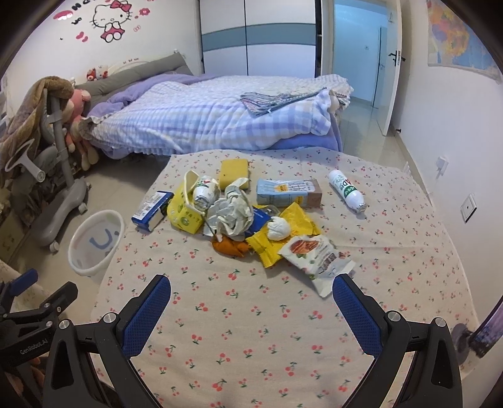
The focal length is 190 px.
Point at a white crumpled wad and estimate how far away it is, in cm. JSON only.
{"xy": [278, 229], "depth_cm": 28.3}
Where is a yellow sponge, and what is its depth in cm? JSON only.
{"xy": [234, 170], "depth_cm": 40.0}
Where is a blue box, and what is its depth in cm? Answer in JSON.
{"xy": [152, 210], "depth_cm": 33.8}
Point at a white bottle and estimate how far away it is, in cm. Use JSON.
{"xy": [347, 190], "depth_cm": 35.3}
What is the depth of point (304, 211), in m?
0.354
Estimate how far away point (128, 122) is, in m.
0.765
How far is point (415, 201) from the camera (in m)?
0.375
